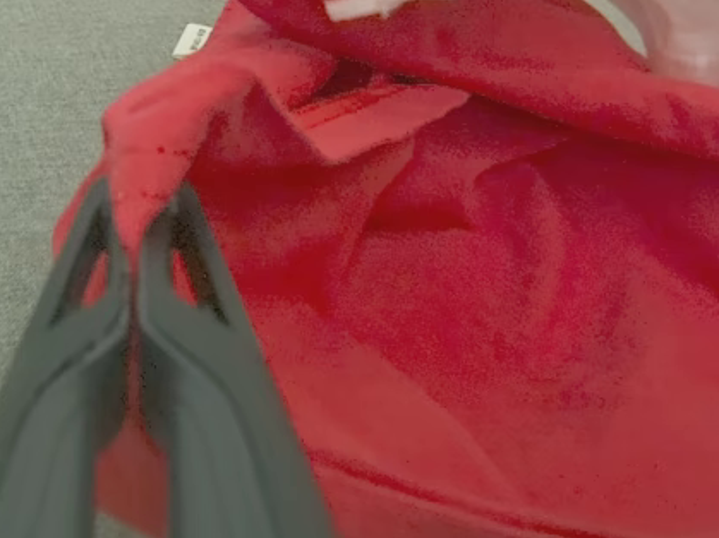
### For this image, determine the depth of the surface at 296,5.
162 mm

### Who's closer to the camera, the surface at 376,338 or the surface at 634,173?
The surface at 376,338

### Estimate the depth separation of the surface at 443,343 relative to the surface at 340,105.
30 mm

### What's the 3D distance the surface at 340,105 to the surface at 443,343?
62 mm

### If I'm looking through this camera, how far away is the surface at 659,81?
226 mm

### Is the surface at 52,64 less than 130 mm out from the lens?
Nope

### If you measured straight from the surface at 296,5 to the surface at 659,81 with a ruler, what would you get?
105 mm

